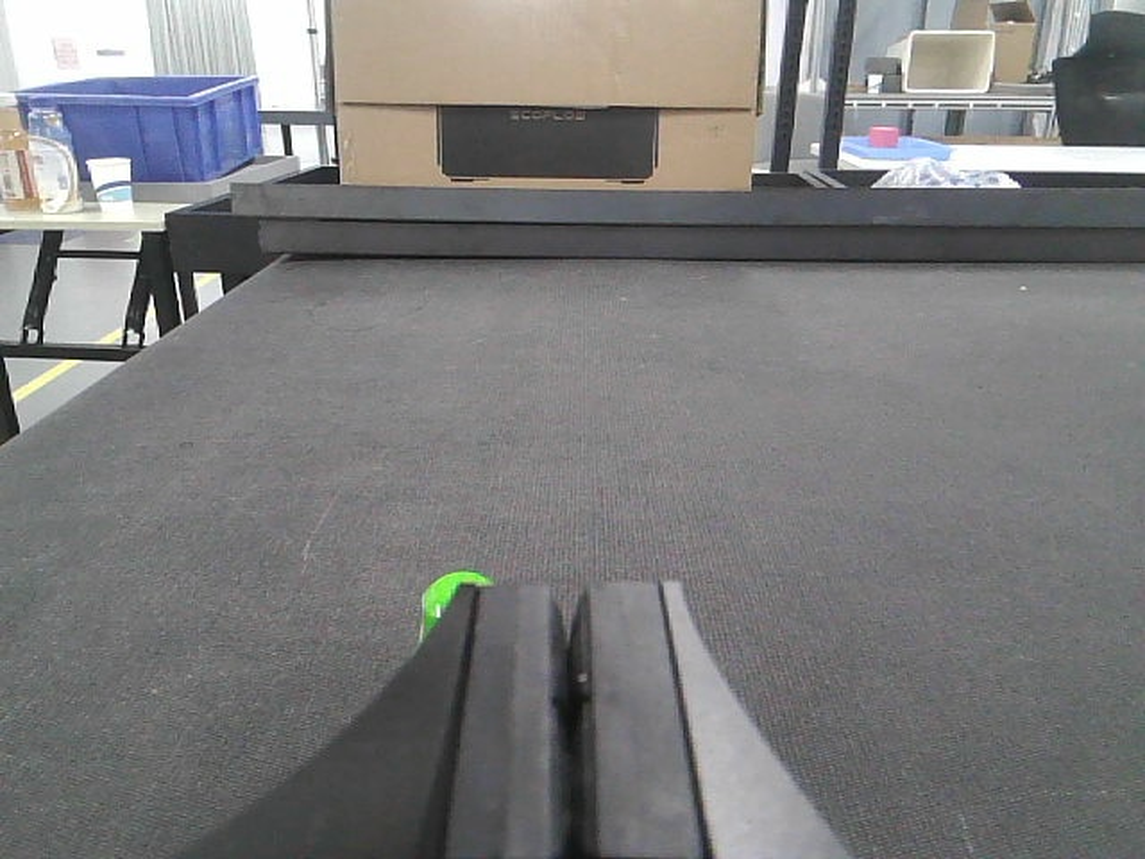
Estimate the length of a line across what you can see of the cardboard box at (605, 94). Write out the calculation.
True span ≈ 46.5 cm
Edge pixels: (335, 94), (759, 94)
Span in the image = 759 - 335 = 424 px
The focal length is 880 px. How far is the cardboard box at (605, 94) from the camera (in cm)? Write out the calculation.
Depth = focal length · true span / span in the image = 880 · 46.5 / 424 = 96.5 cm
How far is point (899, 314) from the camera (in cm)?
79.5
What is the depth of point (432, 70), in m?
0.983
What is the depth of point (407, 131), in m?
1.009
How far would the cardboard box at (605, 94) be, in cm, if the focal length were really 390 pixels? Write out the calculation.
Depth = focal length · true span / span in the image = 390 · 46.5 / 424 = 42.8 cm
